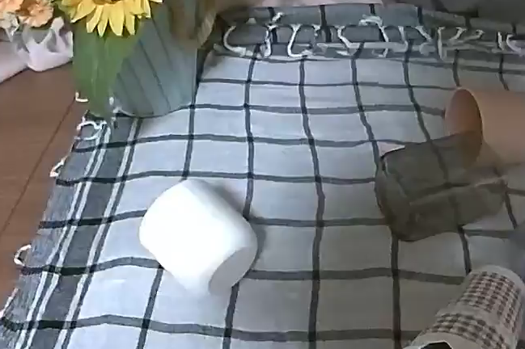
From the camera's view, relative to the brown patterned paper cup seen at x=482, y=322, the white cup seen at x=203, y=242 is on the left.
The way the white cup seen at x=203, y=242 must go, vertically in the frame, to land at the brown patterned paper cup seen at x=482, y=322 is down.
